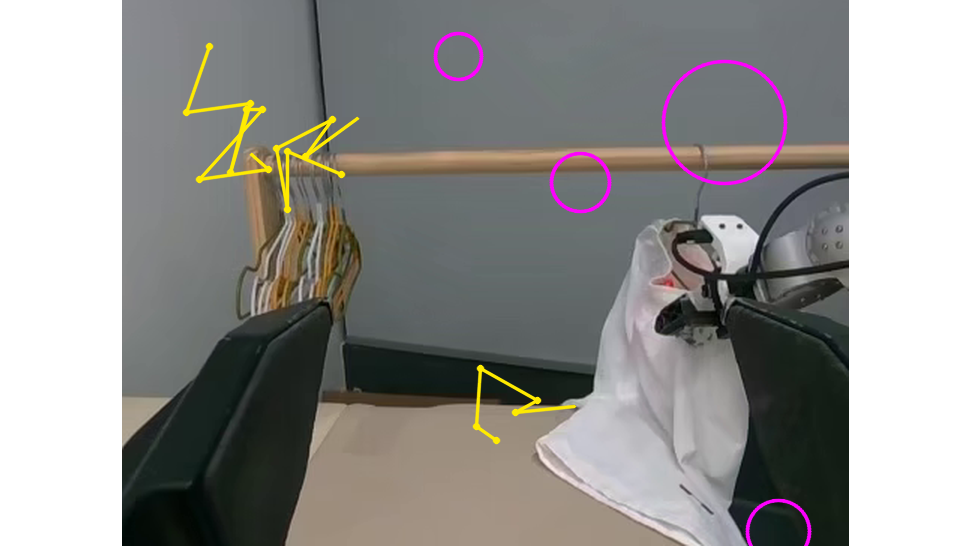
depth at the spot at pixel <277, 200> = 76.8 centimetres
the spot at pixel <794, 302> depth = 46.5 centimetres
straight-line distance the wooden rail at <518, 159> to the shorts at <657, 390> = 30.9 centimetres
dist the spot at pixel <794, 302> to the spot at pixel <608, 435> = 26.3 centimetres
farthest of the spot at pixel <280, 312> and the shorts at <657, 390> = The shorts at <657, 390>
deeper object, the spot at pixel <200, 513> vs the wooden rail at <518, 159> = The wooden rail at <518, 159>
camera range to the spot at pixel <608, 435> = 64.7 centimetres
